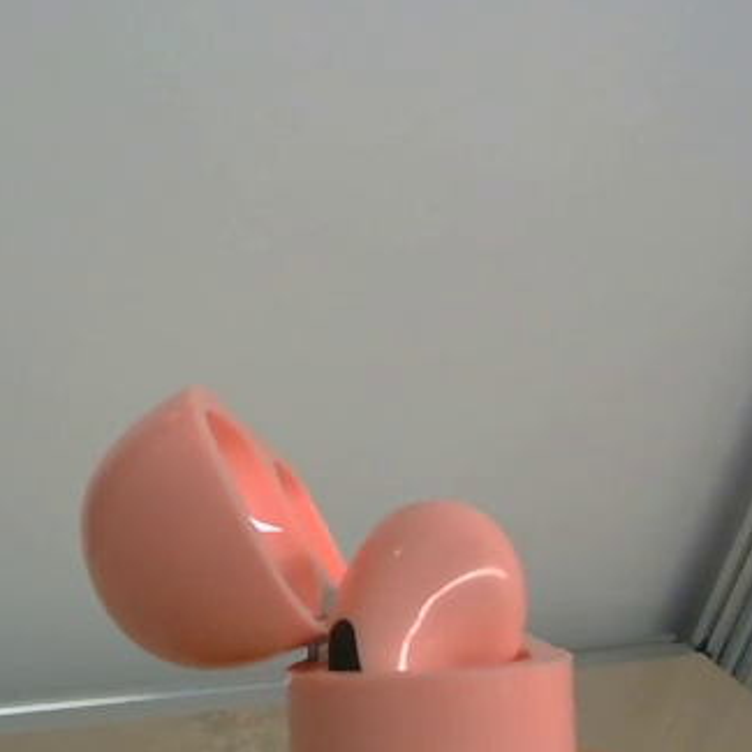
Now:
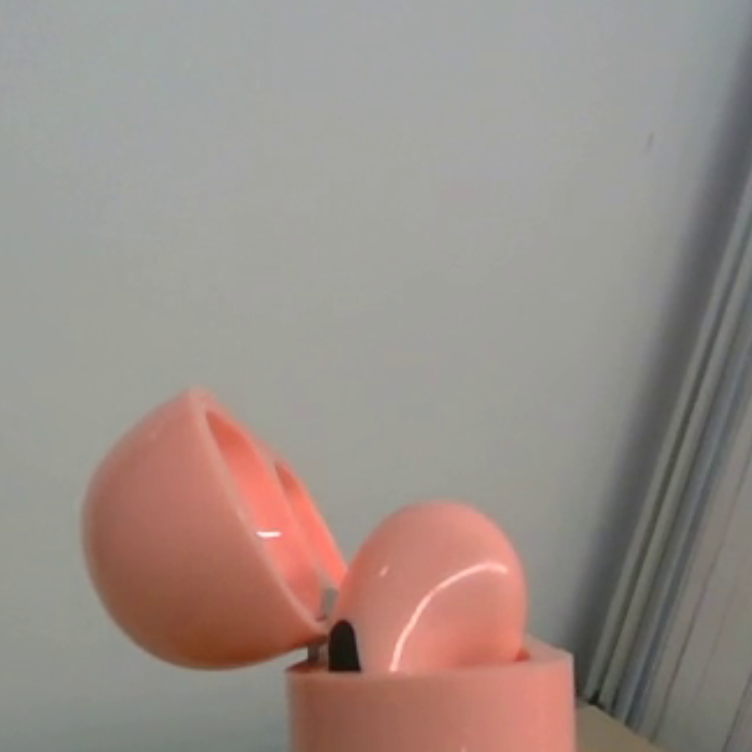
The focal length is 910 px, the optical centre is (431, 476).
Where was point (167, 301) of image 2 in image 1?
[322, 221]
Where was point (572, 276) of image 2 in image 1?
[724, 216]
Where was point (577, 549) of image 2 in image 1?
[699, 495]
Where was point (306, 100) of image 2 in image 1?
[471, 22]
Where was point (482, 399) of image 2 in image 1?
[619, 336]
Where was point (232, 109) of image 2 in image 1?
[398, 30]
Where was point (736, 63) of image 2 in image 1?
out of view
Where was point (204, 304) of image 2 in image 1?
[357, 225]
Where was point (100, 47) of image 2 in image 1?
out of view
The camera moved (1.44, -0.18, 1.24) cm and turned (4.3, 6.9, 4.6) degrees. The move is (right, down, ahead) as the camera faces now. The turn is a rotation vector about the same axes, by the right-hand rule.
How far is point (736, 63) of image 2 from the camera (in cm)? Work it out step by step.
Match in image 1: out of view, so can't triangulate
Estimated depth ≈ 85.0 cm
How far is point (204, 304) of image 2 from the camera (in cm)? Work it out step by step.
Match in image 1: (357, 225)
Lens distortion: small
Corrected for the turn = (357, 225) rotated by (-4.3, -6.9, -4.6) degrees = (230, 304)
Disparity in x = 230 - 204 = 26 px
Pixels from centre = 230 - 431 = -201 px
Depth = (focal length · move right - pixels from centre · move ahead) / disparity = (910 · 1.44 - (-201) · 1.24) / 26 = (1310.4 - (-249.24)) / 26 = 1559.64 / 26 = 60.0 cm
